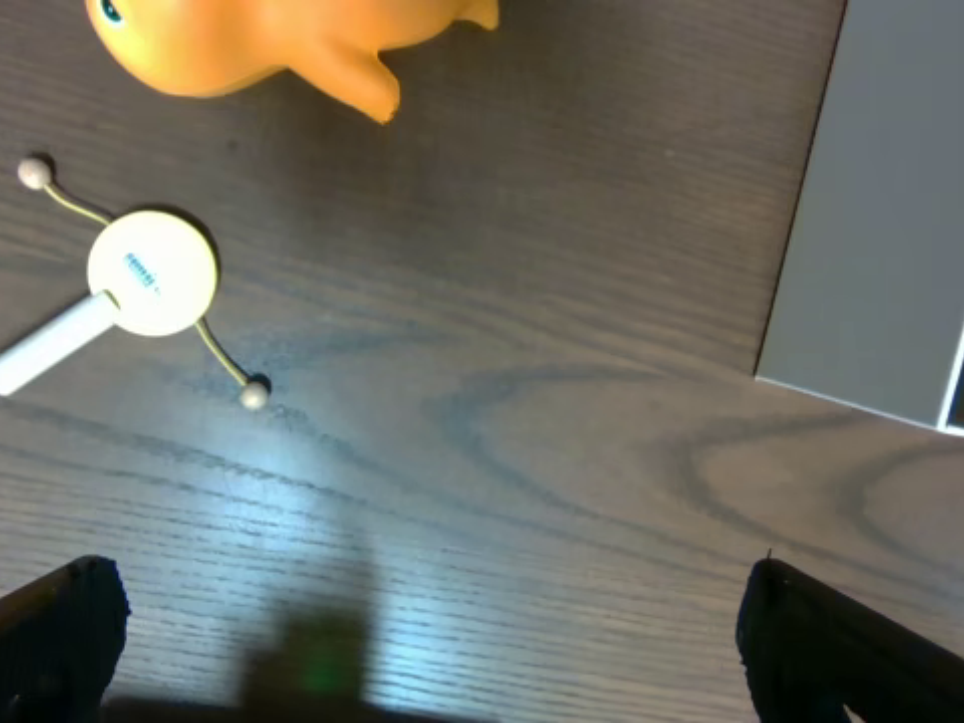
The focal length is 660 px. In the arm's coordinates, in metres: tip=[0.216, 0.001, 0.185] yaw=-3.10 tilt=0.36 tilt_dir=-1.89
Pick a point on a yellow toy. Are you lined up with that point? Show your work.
Yellow toy: pixel (201, 47)
Going straight down, the gripper lands at: (362, 383)
Offset right in the picture ≈ -0.054 m
Offset up in the picture ≈ 0.120 m
Picture right, in the arm's axes = (cos(yaw), sin(yaw)) = (cos(-3.10), sin(-3.10)) = (-0.999, -0.042)
Picture up, in the arm's axes = (-sin(yaw), cos(yaw)) = (0.042, -0.999)
Move = offset right × picture right + offset up × picture up = -0.054 × (-0.999, -0.042) + 0.120 × (0.042, -0.999) = (0.059, -0.118) m
Goal = tip + move = (0.216, 0.001) + (0.059, -0.118) = (0.275, -0.117) m
Length of the move = √(0.059² + (-0.118)²) = 0.132 m
Lined up (within 0.02 m)? 0.132 ≥ 0.02, so no
